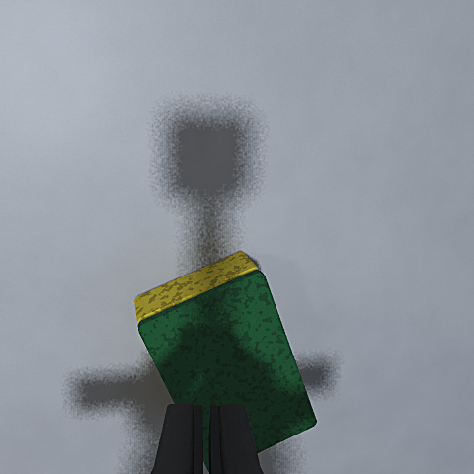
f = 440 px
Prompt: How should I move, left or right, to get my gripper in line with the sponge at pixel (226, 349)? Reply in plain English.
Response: Horizontally, the sponge at pixel (226, 349) is offset from the gripper to the right.

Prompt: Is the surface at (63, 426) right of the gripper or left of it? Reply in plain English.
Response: To reach the surface at (63, 426), the hand has to go left.

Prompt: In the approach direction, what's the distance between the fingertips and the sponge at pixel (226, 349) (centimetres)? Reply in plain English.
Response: The gripper's remaining advance to be level with the sponge at pixel (226, 349) is 6.5 centimetres.

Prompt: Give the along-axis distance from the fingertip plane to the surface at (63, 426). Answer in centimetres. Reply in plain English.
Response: Depth-wise, along the approach, the surface at (63, 426) lies in front of the fingers by 7.0 centimetres.

